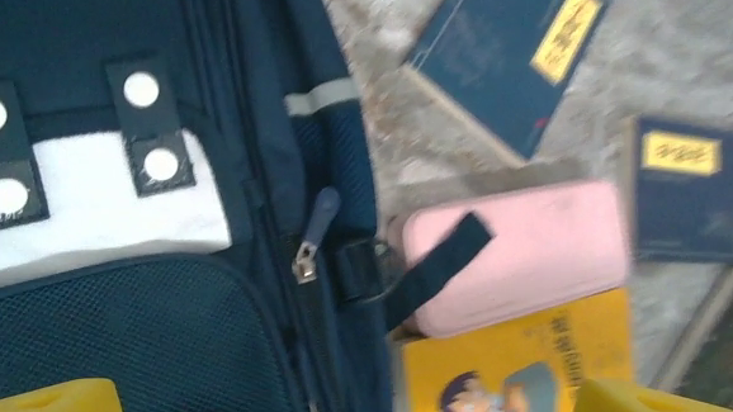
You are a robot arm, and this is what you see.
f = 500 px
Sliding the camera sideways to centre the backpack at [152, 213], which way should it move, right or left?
Left
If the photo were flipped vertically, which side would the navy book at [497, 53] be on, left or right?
Right
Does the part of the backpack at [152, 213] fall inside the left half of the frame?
Yes
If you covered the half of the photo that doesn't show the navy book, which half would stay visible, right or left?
Right
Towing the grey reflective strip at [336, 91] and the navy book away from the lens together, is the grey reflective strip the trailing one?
Yes
